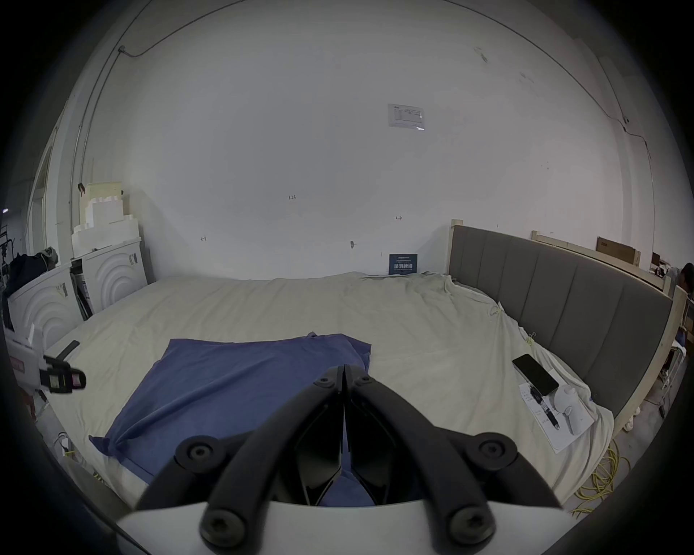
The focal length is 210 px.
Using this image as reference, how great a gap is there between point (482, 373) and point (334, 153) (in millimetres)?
1203

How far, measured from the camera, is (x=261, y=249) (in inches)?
46.69

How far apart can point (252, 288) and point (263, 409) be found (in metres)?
0.751

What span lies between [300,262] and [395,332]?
78.8 cm

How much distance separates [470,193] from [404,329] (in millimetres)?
1053

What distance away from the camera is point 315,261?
1.218 meters

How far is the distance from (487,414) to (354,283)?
83.9 cm

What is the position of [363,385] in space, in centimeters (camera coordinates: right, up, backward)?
(0.7, -4.7, -8.2)

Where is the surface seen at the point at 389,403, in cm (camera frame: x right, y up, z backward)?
(1.6, -4.8, -6.8)

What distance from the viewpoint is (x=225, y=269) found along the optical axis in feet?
3.986

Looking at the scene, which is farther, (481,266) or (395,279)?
(395,279)

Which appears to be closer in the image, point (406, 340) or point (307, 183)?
point (406, 340)

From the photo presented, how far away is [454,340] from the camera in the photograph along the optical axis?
0.541 meters

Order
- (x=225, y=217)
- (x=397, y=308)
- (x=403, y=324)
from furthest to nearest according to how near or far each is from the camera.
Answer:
(x=225, y=217), (x=397, y=308), (x=403, y=324)

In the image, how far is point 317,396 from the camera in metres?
0.074

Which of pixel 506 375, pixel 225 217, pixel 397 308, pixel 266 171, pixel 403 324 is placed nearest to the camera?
pixel 506 375

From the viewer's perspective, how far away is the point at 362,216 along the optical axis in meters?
1.147

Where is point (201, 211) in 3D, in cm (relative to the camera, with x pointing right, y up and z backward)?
(-96.0, 43.7, -109.3)

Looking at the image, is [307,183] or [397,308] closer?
[397,308]

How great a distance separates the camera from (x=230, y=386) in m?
0.391

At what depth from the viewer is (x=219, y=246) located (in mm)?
1169

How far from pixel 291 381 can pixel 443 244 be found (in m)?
1.162

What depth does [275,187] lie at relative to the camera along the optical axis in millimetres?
1078
